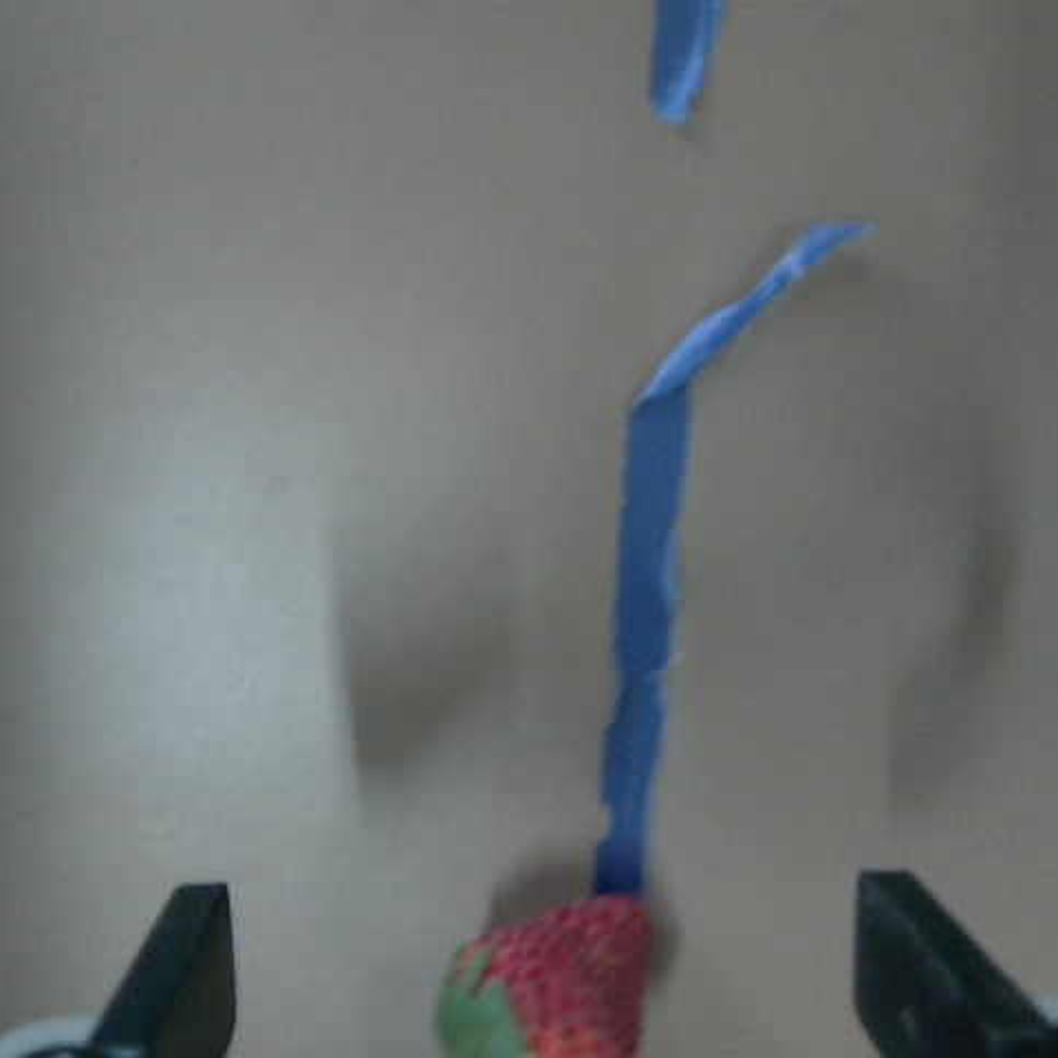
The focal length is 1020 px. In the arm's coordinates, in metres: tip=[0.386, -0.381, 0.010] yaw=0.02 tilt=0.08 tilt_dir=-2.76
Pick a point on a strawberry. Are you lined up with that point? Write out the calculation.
Strawberry: pixel (547, 986)
Where the gripper would land: (538, 848)
Error right in the image ≈ 0.002 m
Error up in the image ≈ -0.013 m
Image right, in the arm's axes = (cos(yaw), sin(yaw)) = (cos(0.02), sin(0.02)) = (1.000, 0.020)
Image up, in the arm's axes = (-sin(yaw), cos(yaw)) = (-0.020, 1.000)
Move = error right × image right + error up × image up = 0.002 × (1.000, 0.020) + (-0.013) × (-0.020, 1.000) = (0.002, -0.013) m
New position = tip + move = (0.386, -0.381) + (0.002, -0.013) = (0.388, -0.394) m
Distance to move = √(0.002² + (-0.013)²) = 0.013 m
Lined up (within 0.02 m)? 0.013 < 0.02, so yes
